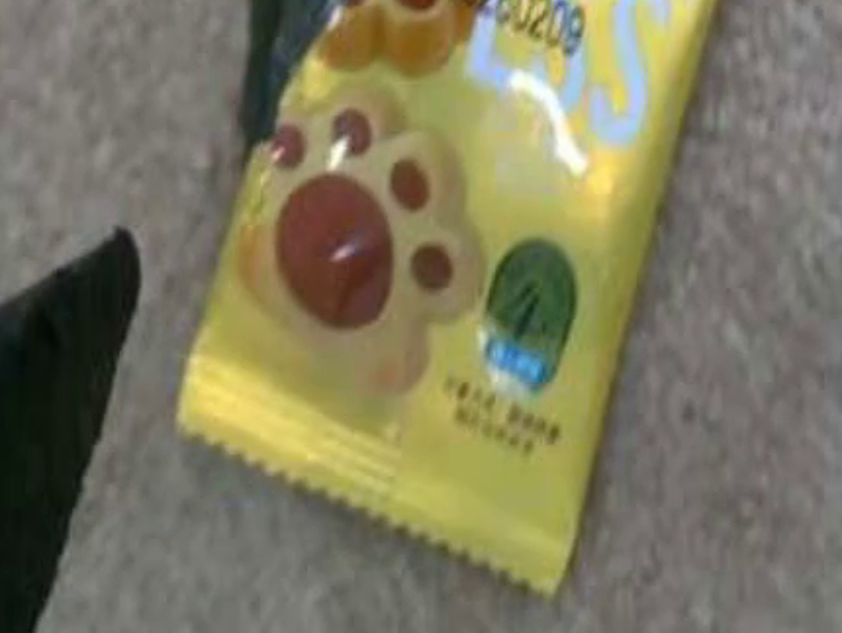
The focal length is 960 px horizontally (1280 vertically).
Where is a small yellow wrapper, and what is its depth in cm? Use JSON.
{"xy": [490, 134], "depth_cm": 12.4}
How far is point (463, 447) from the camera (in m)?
0.127
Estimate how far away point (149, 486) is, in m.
0.138
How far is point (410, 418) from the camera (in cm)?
12.7
